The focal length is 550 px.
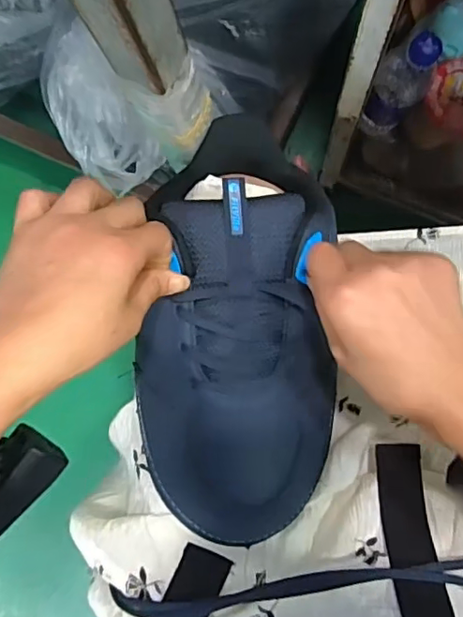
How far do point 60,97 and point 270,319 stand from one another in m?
0.477

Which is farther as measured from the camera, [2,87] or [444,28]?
[2,87]

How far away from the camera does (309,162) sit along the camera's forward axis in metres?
0.857

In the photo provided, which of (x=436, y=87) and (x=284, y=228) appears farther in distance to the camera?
(x=436, y=87)

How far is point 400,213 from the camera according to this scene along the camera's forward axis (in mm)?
728

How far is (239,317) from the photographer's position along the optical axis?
1.200 ft

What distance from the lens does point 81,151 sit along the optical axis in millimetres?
690

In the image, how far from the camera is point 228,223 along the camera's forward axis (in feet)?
1.176

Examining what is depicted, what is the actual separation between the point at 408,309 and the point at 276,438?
0.460 feet

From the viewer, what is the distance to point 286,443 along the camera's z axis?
14.96 inches

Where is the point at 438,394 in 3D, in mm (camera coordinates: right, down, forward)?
(105, 42, 280)

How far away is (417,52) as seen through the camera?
0.518 m

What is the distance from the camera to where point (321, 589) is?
36.7 cm

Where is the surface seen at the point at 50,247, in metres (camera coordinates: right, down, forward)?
(-0.096, -0.034, 0.301)

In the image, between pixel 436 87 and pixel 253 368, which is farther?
pixel 436 87

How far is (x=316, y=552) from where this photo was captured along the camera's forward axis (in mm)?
386

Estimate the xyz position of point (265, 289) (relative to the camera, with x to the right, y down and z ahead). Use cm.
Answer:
(2.3, -1.4, 36.4)

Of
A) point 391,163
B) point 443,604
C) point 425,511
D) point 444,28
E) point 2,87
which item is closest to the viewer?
point 443,604

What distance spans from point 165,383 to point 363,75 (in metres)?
0.293

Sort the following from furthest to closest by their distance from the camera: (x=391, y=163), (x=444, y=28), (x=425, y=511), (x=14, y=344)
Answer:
(x=391, y=163) > (x=444, y=28) > (x=425, y=511) > (x=14, y=344)

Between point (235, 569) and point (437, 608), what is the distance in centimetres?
12.5

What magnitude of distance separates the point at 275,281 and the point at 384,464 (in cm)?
15.5

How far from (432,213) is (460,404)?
51.8 centimetres
